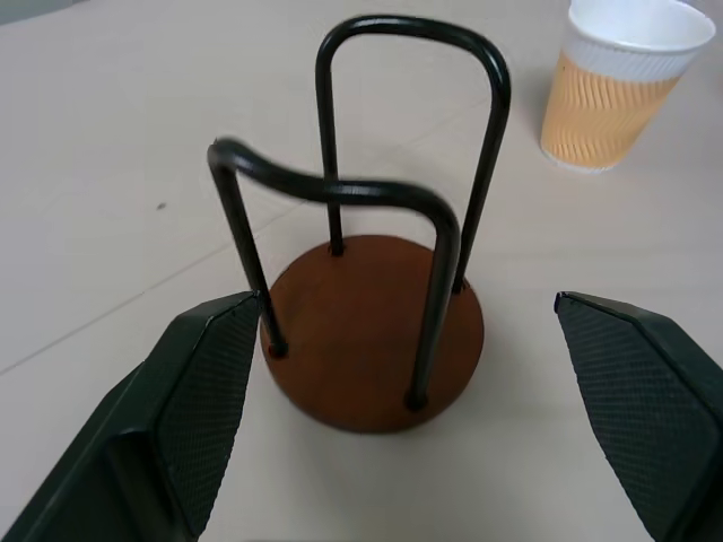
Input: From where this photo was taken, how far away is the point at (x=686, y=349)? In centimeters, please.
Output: around 7.0cm
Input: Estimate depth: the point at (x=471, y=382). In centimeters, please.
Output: around 19.6cm
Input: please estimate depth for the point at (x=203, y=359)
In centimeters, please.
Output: around 7.2cm
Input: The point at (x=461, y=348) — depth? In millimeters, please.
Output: around 200mm
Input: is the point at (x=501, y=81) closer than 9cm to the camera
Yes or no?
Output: no
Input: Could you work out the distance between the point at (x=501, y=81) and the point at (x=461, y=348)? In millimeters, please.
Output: around 113mm
